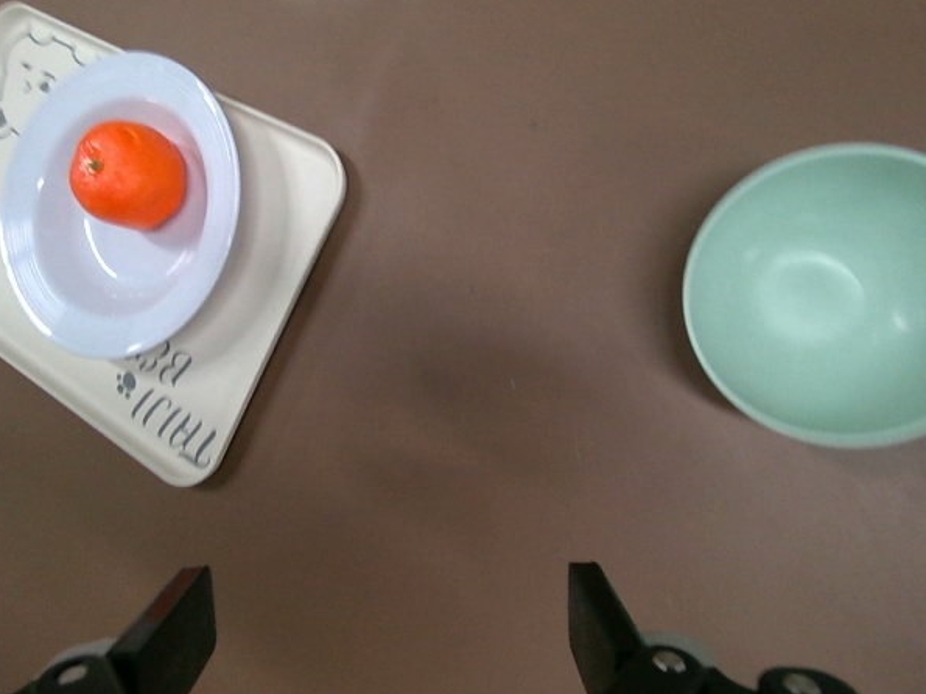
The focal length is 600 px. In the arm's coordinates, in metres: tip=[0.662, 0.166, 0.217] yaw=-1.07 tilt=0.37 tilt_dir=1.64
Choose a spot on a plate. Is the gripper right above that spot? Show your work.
Plate: pixel (108, 288)
Where the gripper would land: (527, 462)
Gap right in the image ≈ -0.316 m
Gap up in the image ≈ 0.122 m
Image right, in the arm's axes = (cos(yaw), sin(yaw)) = (cos(-1.07), sin(-1.07)) = (0.480, -0.877)
Image up, in the arm's axes = (-sin(yaw), cos(yaw)) = (0.877, 0.480)
Move = gap right · image right + gap up · image up = -0.316 · (0.480, -0.877) + 0.122 · (0.877, 0.480) = (-0.045, 0.336) m
New position = tip + move = (0.662, 0.166) + (-0.045, 0.336) = (0.617, 0.502) m
Length of the move = √((-0.045)² + 0.336²) = 0.339 m
Lined up (within 0.02 m)? 0.339 ≥ 0.02, so no
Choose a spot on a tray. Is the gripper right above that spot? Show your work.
Tray: pixel (170, 403)
Where the gripper would land: (527, 462)
Gap right in the image ≈ -0.266 m
Gap up in the image ≈ 0.034 m
Image right, in the arm's axes = (cos(yaw), sin(yaw)) = (cos(-1.07), sin(-1.07)) = (0.480, -0.877)
Image up, in the arm's axes = (-sin(yaw), cos(yaw)) = (0.877, 0.480)
Move = gap right · image right + gap up · image up = -0.266 · (0.480, -0.877) + 0.034 · (0.877, 0.480) = (-0.098, 0.250) m
New position = tip + move = (0.662, 0.166) + (-0.098, 0.250) = (0.564, 0.416) m
Length of the move = √((-0.098)² + 0.250²) = 0.269 m
Lined up (within 0.02 m)? 0.269 ≥ 0.02, so no
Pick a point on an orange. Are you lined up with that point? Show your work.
Orange: pixel (128, 170)
Where the gripper would land: (527, 462)
Gap right in the image ≈ -0.255 m
Gap up in the image ≈ 0.193 m
Image right, in the arm's axes = (cos(yaw), sin(yaw)) = (cos(-1.07), sin(-1.07)) = (0.480, -0.877)
Image up, in the arm's axes = (-sin(yaw), cos(yaw)) = (0.877, 0.480)
Move = gap right · image right + gap up · image up = -0.255 · (0.480, -0.877) + 0.193 · (0.877, 0.480) = (0.047, 0.316) m
New position = tip + move = (0.662, 0.166) + (0.047, 0.316) = (0.709, 0.482) m
Length of the move = √(0.047² + 0.316²) = 0.319 m
Lined up (within 0.02 m)? 0.319 ≥ 0.02, so no
